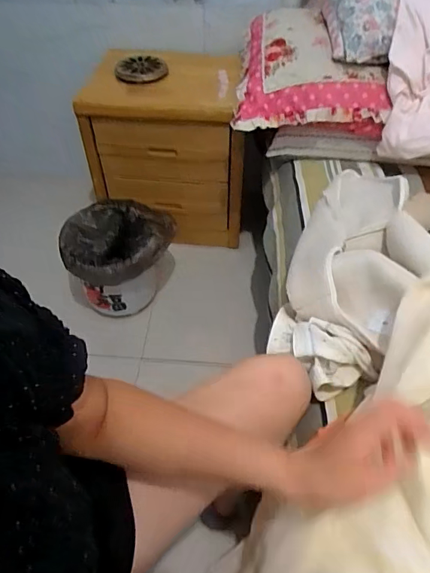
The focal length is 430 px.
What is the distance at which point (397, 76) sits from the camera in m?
0.900

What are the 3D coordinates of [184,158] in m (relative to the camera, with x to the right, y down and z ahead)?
(-0.092, -0.382, 1.290)

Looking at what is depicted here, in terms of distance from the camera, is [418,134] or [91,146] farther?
[91,146]

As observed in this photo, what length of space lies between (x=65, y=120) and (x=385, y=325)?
1408 mm

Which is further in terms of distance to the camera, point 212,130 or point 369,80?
point 212,130

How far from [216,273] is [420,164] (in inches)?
28.98

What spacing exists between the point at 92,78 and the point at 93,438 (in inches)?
50.17

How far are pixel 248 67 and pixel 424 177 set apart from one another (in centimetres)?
53.4

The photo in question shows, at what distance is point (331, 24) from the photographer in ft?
3.384

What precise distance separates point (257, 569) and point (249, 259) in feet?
3.503

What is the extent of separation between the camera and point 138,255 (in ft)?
3.605

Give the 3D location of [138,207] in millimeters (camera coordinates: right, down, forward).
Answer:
(-237, -244, 1326)

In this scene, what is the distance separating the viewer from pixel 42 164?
1722 mm

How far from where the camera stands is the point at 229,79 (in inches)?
51.25

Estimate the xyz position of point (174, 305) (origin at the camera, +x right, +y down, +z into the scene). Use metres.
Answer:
(-0.140, 0.065, 1.497)

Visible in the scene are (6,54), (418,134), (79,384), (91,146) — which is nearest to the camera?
(79,384)

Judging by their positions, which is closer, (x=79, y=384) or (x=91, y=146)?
(x=79, y=384)

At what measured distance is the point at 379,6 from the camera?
2.990 feet

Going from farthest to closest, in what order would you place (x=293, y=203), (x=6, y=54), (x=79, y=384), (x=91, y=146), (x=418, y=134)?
(x=6, y=54) > (x=91, y=146) > (x=293, y=203) > (x=418, y=134) > (x=79, y=384)

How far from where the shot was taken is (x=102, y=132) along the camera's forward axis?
1.241 m

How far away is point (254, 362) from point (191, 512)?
216mm

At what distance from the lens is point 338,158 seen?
42.56 inches

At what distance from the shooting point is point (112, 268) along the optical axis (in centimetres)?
108.4
